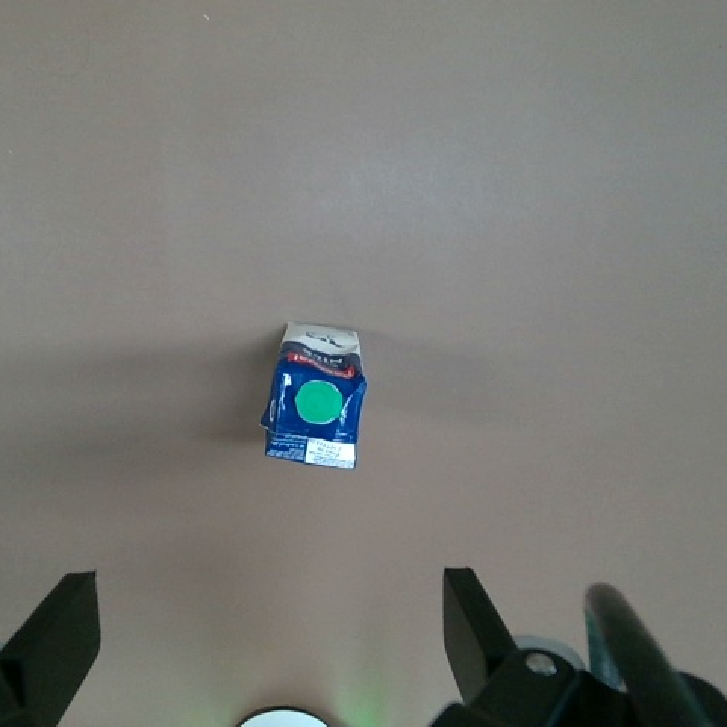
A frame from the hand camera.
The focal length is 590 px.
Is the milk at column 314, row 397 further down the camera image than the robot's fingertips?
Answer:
No.
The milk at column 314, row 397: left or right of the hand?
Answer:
right
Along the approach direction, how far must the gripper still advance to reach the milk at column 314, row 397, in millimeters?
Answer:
Roughly 271 mm ahead of the tips.
